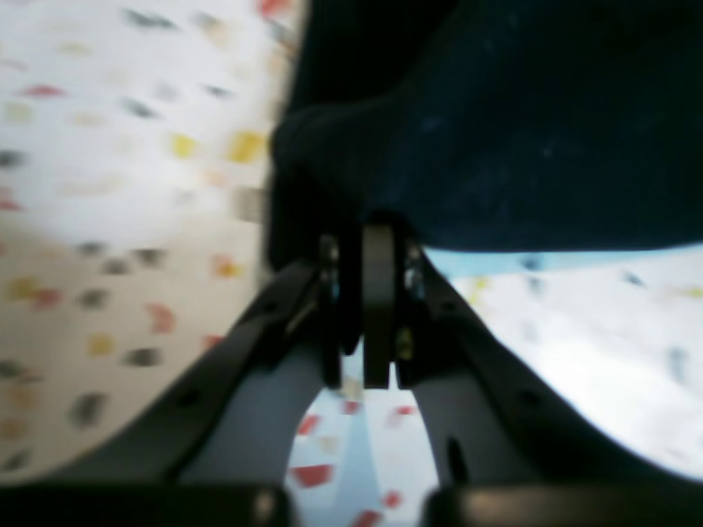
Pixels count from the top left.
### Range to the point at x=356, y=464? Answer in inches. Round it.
The camera is 6in from the point at x=356, y=464.

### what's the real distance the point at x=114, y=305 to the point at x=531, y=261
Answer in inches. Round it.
About 6in.

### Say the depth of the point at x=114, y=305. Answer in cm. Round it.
I'd estimate 15cm.

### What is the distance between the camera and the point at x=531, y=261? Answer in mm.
Its depth is about 158mm.

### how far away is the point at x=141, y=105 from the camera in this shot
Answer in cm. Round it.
Roughly 16cm.

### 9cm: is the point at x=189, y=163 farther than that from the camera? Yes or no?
Yes

